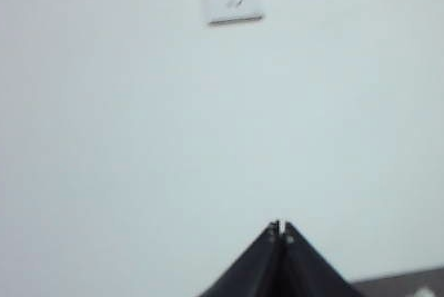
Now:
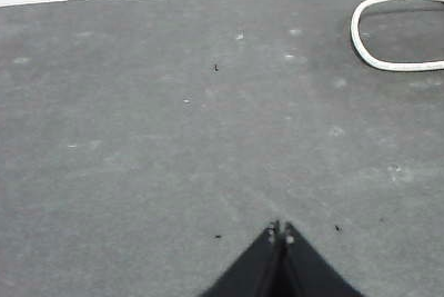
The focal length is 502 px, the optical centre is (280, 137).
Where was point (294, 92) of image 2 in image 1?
out of view
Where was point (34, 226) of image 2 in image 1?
out of view
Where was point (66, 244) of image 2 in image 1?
out of view
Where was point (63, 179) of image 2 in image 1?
out of view
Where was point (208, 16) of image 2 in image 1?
out of view
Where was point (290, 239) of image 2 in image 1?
on the gripper
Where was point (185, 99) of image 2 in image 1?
out of view
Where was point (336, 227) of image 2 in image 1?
out of view
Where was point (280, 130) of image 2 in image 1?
out of view
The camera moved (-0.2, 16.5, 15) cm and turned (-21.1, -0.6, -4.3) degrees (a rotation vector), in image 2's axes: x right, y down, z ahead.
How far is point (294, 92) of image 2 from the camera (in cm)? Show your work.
Match in image 1: out of view, so can't triangulate
Depth by eye ≈ 45.5 cm
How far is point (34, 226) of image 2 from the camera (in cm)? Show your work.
Match in image 1: out of view, so can't triangulate
Depth by eye ≈ 32.0 cm
